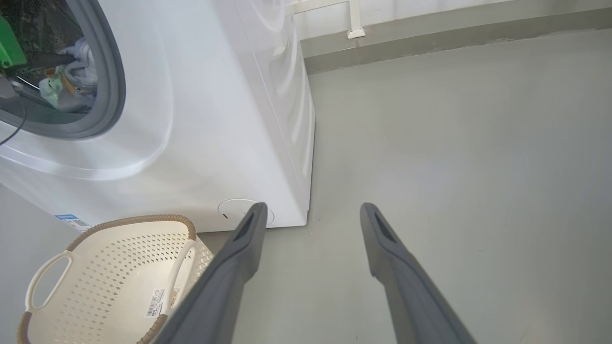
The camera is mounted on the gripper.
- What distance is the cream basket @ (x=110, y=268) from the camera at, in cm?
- 47.9 centimetres
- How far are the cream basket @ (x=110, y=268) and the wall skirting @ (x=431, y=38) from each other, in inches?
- 46.8 inches
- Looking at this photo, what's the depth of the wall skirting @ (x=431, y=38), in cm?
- 86.7 centimetres
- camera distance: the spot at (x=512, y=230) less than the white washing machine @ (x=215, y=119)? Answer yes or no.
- No
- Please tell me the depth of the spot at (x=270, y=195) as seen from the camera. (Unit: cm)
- 40.0 centimetres
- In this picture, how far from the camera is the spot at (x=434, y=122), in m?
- 0.621 metres
